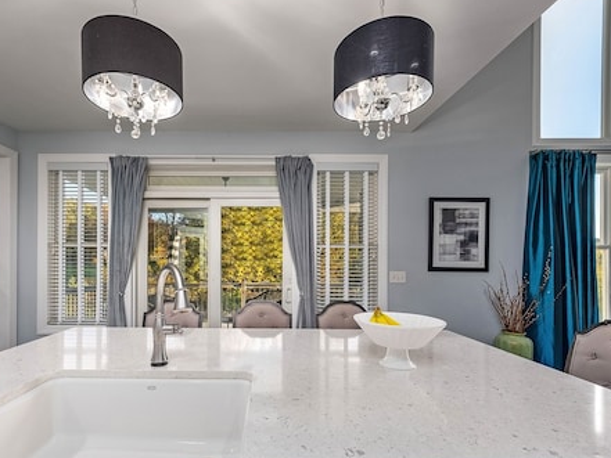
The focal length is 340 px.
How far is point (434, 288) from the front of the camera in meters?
3.60

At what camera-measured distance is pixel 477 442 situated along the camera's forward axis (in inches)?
27.6

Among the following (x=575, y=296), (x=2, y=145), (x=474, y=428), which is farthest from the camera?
(x=575, y=296)

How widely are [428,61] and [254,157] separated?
95.1 inches

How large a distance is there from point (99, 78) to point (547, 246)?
4.02m

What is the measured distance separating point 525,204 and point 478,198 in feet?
1.54

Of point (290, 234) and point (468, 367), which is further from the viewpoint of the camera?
point (290, 234)

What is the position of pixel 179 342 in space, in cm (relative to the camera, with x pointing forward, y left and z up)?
(146, 57, -52)

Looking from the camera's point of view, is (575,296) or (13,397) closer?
(13,397)

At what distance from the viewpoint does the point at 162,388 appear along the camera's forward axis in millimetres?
1050

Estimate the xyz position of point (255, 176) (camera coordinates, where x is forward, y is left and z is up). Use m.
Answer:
(3.63, 0.55, 0.54)

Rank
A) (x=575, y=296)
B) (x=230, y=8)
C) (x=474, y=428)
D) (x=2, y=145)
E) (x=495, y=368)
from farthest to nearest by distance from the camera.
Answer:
(x=575, y=296)
(x=2, y=145)
(x=230, y=8)
(x=495, y=368)
(x=474, y=428)

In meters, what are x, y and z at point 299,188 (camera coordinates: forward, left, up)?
(3.50, 0.08, 0.39)

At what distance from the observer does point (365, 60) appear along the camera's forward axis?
1278 mm

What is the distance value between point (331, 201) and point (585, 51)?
3015mm

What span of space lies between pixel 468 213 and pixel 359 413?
327 cm

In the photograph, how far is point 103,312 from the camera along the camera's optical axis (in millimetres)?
3250

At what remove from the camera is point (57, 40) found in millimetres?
1957

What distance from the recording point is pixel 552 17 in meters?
4.07

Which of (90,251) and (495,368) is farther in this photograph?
(90,251)

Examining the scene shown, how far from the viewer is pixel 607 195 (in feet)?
13.2

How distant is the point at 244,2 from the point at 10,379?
190 centimetres

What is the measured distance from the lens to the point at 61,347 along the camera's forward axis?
4.22 feet
